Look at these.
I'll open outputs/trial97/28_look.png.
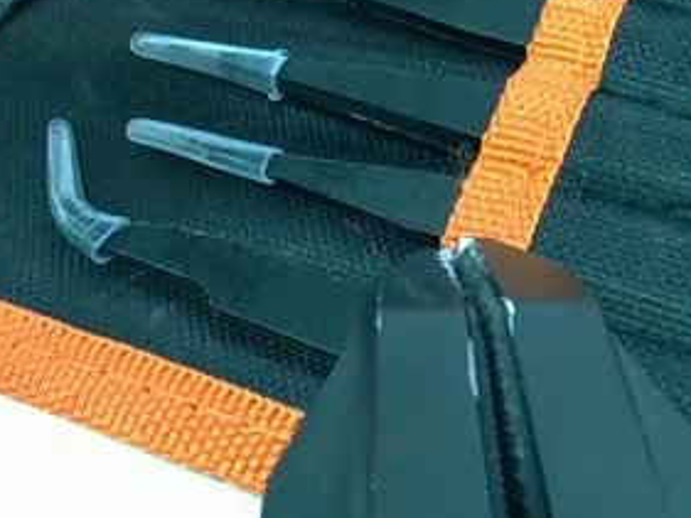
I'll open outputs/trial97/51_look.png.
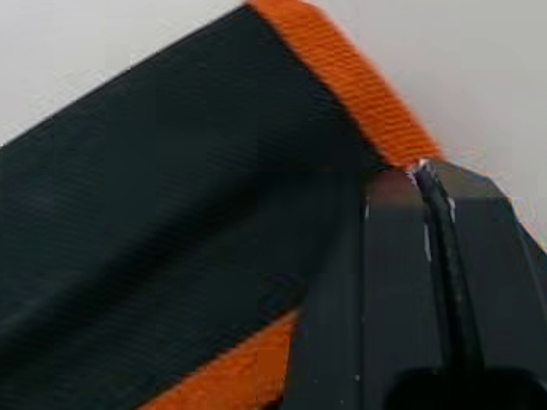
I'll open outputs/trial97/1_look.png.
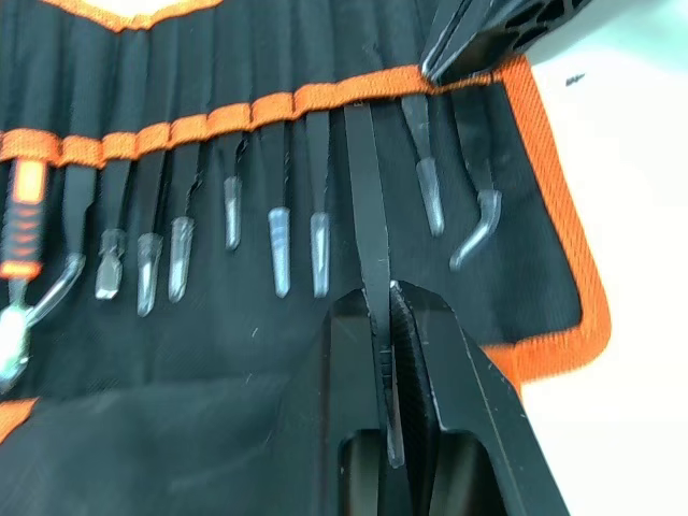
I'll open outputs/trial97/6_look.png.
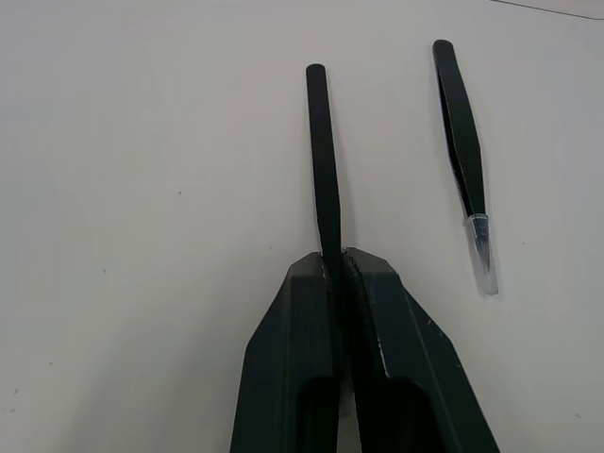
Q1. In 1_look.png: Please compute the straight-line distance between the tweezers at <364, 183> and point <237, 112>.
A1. ~0.054 meters

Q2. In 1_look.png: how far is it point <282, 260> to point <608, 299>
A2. ~0.088 meters

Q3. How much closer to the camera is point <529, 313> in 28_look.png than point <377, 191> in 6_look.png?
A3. 0.031 meters

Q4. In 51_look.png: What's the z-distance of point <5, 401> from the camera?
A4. ~0.102 meters

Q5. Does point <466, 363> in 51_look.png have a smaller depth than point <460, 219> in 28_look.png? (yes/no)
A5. Yes

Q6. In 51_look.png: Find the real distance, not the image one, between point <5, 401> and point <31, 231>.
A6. ~0.026 meters

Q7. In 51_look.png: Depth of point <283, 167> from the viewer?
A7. ~0.106 meters

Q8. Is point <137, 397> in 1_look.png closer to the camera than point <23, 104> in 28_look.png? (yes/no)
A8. Yes

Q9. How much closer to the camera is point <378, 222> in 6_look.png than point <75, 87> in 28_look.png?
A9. 0.029 meters

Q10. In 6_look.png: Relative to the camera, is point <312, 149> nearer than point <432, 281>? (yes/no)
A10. No

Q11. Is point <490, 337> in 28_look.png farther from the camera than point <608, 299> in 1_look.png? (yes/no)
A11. No

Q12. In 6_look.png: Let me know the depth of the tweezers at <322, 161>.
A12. ~0.118 meters

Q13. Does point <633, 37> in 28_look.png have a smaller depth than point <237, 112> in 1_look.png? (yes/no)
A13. Yes

